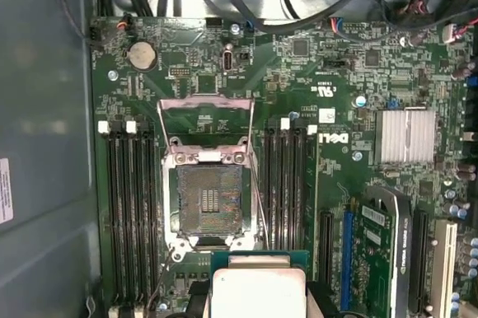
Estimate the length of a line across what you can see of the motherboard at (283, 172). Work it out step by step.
True size ≈ 31.1 cm
Opposite edges: (97, 166), (470, 180)
Apparent size = √((470 − 97)² + (180 − 166)²) = 373 px
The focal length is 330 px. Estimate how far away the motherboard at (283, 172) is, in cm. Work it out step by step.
Depth = focal length × true size ÷ apparent size = 330 × 31.1 ÷ 373 = 27.5 cm
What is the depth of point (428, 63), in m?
0.265
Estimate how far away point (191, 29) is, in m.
0.253
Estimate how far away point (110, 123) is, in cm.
25.5
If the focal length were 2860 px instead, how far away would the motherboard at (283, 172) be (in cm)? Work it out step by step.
Depth = focal length × true size ÷ apparent size = 2860 × 31.1 ÷ 373 = 238.5 cm
